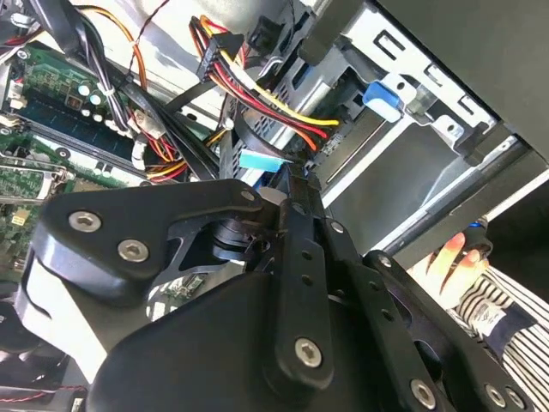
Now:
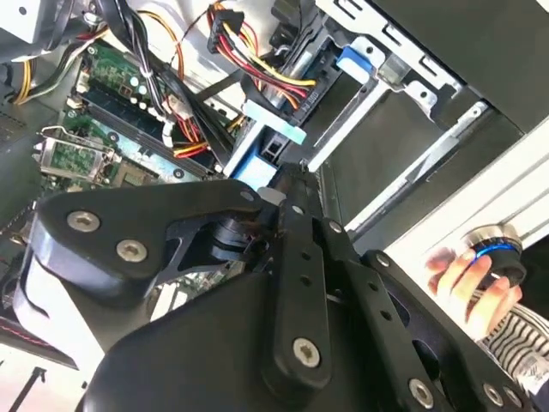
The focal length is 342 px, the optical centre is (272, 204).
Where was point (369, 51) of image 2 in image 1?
[400, 86]
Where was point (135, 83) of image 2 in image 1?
[86, 92]
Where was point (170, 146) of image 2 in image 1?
[141, 169]
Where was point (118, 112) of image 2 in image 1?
[68, 129]
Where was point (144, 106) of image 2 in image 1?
[100, 119]
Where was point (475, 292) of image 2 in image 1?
[449, 270]
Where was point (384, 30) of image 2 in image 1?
[426, 70]
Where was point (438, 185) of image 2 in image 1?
[460, 217]
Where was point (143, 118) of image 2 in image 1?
[100, 133]
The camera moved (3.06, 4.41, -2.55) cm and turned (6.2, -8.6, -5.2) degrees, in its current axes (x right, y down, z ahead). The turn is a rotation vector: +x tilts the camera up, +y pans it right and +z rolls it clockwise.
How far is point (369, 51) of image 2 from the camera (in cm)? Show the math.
In image 1: (400, 86)
Lens distortion: small
Without the rotation = (400, 86) rotated by (-6.2, 8.6, 5.2) degrees = (467, 134)
Parallax in x = 467 − 369 = 98 px
Pixels from centre = 467 − 272 = 195 px
Depth = (focal length × move right − pixels from centre × move ahead) / parallax = (342 × 3.06 − 195 × (-2.55)) / 98 = (1046.52 − (-497.25)) / 98 = 1543.77 / 98 = 15.8 cm
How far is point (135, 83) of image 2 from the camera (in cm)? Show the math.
In image 1: (86, 92)
Lens distortion: small
Without the rotation = (86, 92) rotated by (-6.2, 8.6, 5.2) degrees = (160, 125)
Parallax in y = 125 − 83 = 42 px
Pixels from centre = 125 − 204 = -79 px
Depth = (focal length × move down − pixels from centre × move ahead) / parallax = (342 × 4.41 − (-79) × (-2.55)) / 42 = (1508.22 − 201.45) / 42 = 1306.77 / 42 = 31.1 cm
